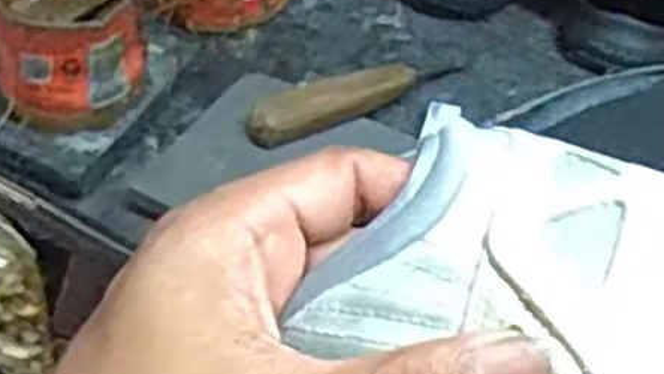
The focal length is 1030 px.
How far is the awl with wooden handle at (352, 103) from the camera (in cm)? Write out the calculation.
Opposite edges: (250, 138), (458, 65)
Actual span ≈ 12.5 cm
Apparent span = √((458 - 250)² + (138 - 65)²) = 220 px
Depth = focal length · actual span / apparent span = 1030 · 12.5 / 220 = 58.5 cm
